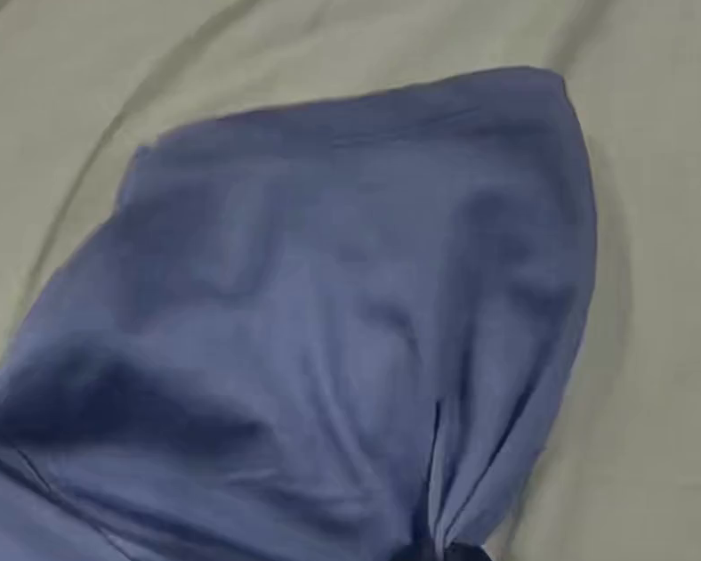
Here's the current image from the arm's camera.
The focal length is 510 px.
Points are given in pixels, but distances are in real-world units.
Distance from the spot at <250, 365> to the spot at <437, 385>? 4.8 cm
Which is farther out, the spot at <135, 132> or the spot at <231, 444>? the spot at <135, 132>
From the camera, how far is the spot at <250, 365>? 12.8 cm
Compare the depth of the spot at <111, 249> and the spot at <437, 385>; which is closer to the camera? the spot at <437, 385>
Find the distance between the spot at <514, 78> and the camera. 15.8 cm
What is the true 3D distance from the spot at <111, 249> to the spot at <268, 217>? 5.2 cm
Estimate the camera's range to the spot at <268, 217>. 14.7 cm
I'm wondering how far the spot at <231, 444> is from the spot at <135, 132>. 14.0 cm
